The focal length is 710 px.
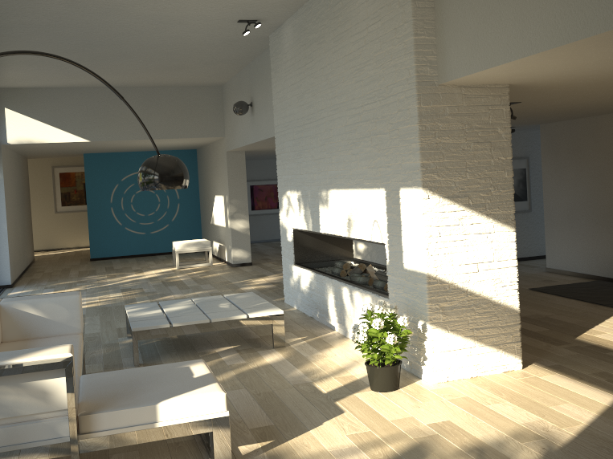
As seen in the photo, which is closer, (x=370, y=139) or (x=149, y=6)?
(x=370, y=139)

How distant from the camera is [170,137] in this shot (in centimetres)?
1170

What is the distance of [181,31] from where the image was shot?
7613 millimetres

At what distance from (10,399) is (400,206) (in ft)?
8.97

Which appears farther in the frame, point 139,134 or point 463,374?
point 139,134

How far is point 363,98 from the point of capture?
5.41 metres

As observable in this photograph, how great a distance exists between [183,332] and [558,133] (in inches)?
220

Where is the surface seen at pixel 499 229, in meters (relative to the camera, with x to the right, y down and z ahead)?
(1.30, 0.00, 4.76)

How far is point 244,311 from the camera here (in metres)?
6.09

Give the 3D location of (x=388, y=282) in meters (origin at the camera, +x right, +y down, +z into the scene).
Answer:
(0.60, 0.39, 5.23)

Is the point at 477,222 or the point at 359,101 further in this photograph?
the point at 359,101

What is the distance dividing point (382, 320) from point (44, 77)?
24.8 feet

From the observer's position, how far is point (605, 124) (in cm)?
804

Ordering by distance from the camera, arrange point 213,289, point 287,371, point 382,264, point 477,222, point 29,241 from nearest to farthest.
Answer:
1. point 477,222
2. point 287,371
3. point 213,289
4. point 382,264
5. point 29,241

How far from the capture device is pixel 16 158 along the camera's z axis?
43.2 feet

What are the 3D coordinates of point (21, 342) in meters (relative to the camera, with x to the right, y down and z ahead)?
(-1.97, 0.78, 5.05)

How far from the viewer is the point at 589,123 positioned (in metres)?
8.30

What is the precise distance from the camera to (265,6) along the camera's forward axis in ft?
21.9

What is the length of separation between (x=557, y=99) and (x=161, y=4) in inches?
142

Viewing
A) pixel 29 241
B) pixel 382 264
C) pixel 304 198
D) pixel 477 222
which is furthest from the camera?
pixel 29 241

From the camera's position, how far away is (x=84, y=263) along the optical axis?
1433 centimetres

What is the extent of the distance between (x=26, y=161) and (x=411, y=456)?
1349 cm

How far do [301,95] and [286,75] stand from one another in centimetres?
60
